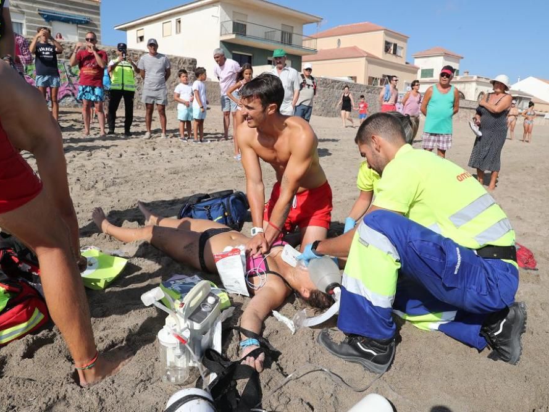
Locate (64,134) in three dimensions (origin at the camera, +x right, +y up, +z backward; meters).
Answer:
(-4.05, 1.38, -7.63)

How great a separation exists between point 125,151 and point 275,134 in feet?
13.9

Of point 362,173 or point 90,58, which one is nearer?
point 362,173

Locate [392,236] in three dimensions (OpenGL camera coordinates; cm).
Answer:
(58, -15, -200)

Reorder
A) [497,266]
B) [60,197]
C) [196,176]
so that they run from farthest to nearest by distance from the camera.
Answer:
[196,176] → [60,197] → [497,266]

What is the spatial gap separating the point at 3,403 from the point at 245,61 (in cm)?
2713

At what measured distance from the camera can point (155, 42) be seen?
8127 mm

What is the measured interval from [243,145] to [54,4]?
22705mm

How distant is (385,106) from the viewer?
38.5 feet

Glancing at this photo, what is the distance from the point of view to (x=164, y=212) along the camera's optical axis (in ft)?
14.1

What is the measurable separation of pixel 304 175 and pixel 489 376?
1876 mm

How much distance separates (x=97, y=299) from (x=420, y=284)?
6.53ft

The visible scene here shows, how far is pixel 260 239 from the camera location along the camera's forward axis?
2862 millimetres

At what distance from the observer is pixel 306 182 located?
142 inches

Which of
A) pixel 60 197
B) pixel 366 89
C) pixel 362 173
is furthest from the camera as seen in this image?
pixel 366 89

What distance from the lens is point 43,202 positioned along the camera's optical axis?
1621 millimetres

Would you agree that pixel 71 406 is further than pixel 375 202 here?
No

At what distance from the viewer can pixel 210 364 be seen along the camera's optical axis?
1944 mm

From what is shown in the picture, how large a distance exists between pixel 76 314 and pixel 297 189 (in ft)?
6.87

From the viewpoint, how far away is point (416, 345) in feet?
7.87

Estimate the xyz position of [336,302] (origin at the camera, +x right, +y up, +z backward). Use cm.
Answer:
(39, -61, -254)

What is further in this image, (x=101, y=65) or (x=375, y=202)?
(x=101, y=65)

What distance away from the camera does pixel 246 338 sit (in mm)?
2222
